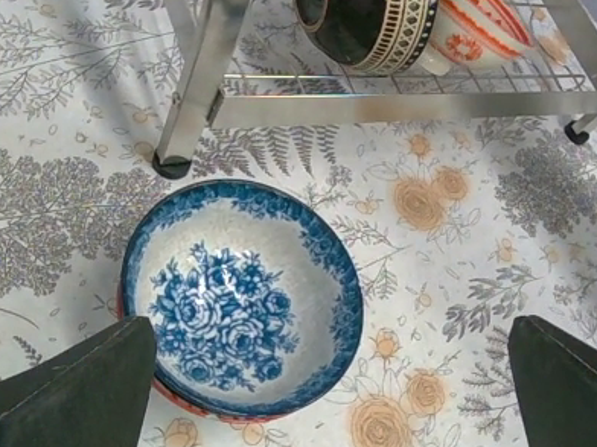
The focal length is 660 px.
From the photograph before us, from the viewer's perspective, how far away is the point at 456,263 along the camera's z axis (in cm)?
46.1

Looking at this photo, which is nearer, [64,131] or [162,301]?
[162,301]

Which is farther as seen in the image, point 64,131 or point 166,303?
point 64,131

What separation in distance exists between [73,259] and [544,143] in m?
0.41

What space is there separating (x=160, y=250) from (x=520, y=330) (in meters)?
0.22

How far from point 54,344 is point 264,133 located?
19.8 centimetres

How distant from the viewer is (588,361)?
10.6 cm

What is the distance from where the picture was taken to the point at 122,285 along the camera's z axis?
288mm

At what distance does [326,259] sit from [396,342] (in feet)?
0.32

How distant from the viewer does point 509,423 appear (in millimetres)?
412

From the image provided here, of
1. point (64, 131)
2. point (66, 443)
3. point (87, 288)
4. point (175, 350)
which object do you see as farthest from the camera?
point (64, 131)

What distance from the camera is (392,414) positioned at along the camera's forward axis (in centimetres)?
38.6

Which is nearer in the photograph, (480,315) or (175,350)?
(175,350)

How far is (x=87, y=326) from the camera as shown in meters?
0.35

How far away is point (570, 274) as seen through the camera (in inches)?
19.68

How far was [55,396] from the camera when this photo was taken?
99 mm

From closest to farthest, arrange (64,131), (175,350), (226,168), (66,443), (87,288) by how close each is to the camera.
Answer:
1. (66,443)
2. (175,350)
3. (87,288)
4. (64,131)
5. (226,168)

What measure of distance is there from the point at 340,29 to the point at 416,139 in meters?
0.13

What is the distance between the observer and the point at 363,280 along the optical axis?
1.399ft

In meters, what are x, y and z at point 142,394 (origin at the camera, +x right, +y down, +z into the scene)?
(-0.033, 0.037, 0.141)

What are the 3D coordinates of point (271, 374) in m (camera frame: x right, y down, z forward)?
(-0.013, 0.078, 0.336)

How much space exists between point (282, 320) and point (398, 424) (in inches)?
3.93

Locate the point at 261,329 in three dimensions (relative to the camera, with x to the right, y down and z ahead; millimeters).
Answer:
(-20, 57, 353)
